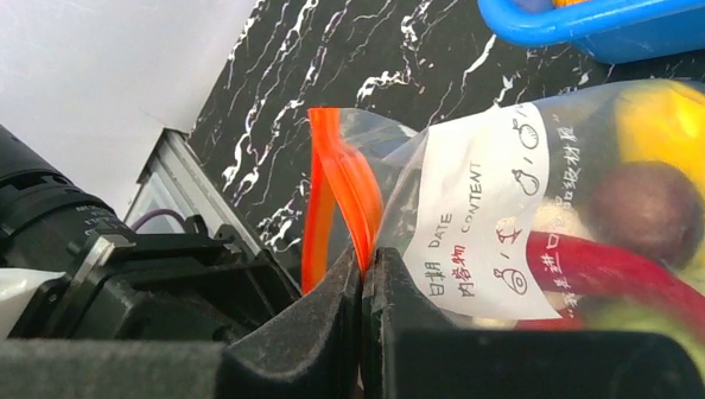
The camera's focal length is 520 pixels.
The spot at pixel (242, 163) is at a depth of 25 in.
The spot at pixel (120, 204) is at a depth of 31 in.
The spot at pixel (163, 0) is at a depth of 25 in.
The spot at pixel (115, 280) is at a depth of 7 in.
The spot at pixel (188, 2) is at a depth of 26 in.
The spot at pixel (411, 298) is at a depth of 4 in.
